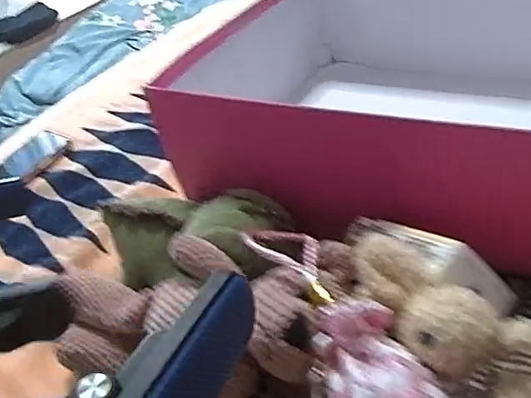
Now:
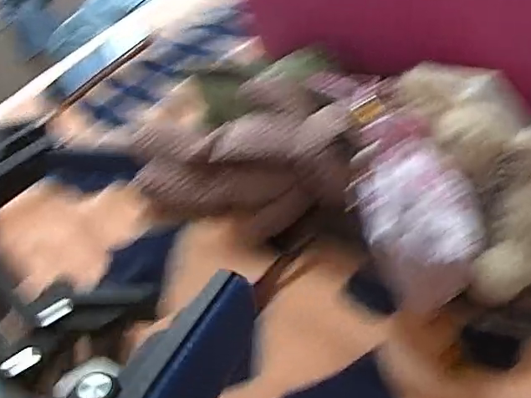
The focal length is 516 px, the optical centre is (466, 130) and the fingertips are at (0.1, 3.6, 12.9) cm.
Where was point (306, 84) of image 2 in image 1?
[241, 239]
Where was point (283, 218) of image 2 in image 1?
out of view
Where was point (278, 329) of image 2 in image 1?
out of view
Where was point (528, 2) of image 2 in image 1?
[500, 145]
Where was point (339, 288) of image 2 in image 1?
out of view
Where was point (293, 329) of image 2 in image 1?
out of view
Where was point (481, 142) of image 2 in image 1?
[463, 339]
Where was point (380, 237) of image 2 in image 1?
out of view
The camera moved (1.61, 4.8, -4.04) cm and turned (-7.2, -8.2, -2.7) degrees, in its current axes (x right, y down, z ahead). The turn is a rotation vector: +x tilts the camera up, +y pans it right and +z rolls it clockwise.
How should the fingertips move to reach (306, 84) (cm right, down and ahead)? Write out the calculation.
Same point in image 1: (241, 239)
Lens distortion: too large to triangulate
Estimated depth ≈ 29.9 cm
Right of the camera ≈ -9.7 cm
Down from the camera ≈ -2.8 cm
From the fingertips = (right, down, depth) - fingertips = (-9.7, -2.8, 29.9) - (0.1, 3.6, 12.9) = (-9.8, -6.4, 17.0) cm
Is that point where the fingertips would close? no
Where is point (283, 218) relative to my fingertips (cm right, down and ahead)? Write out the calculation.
Same point in image 1: out of view, so can't triangulate
Estimated depth ≈ 27.1 cm
Right of the camera ≈ -10.2 cm
Down from the camera ≈ 4.9 cm
From the fingertips = (right, down, depth) - fingertips = (-10.2, 4.9, 27.1) - (0.1, 3.6, 12.9) = (-10.3, 1.3, 14.2) cm
Is that point where the fingertips would close? no
